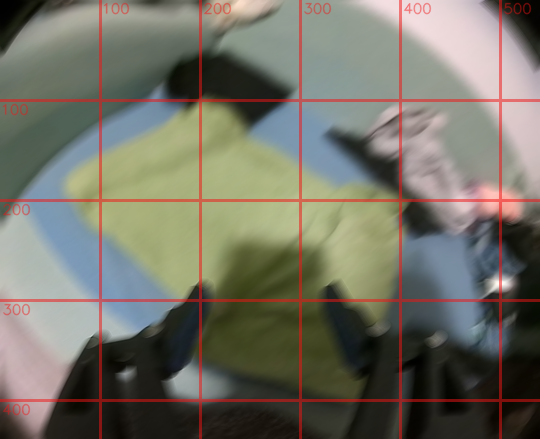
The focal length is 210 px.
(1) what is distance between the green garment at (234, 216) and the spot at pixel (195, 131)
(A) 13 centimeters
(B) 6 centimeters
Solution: A
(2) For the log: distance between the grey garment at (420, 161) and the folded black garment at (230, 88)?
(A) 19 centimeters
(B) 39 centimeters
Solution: B
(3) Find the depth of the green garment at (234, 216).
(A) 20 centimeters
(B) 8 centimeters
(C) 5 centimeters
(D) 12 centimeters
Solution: A
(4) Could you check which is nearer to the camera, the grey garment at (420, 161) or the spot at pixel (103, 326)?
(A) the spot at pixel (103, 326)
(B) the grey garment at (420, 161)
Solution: A
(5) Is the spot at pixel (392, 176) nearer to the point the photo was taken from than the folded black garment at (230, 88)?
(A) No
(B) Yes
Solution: A
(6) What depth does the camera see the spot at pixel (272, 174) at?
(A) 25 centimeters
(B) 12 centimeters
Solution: A
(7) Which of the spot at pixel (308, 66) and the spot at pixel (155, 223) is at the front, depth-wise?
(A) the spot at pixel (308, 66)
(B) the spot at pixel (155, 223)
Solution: B
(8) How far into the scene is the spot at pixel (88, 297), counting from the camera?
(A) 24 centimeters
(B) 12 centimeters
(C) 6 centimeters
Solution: B
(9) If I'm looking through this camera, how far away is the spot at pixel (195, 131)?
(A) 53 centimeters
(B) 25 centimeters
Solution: B
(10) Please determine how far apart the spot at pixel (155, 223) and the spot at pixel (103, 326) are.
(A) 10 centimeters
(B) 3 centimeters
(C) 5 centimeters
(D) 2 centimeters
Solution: A
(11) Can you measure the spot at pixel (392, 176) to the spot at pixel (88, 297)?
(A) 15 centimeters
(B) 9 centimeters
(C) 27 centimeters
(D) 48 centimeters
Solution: D
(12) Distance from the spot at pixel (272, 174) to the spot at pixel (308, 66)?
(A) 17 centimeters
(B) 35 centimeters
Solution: B
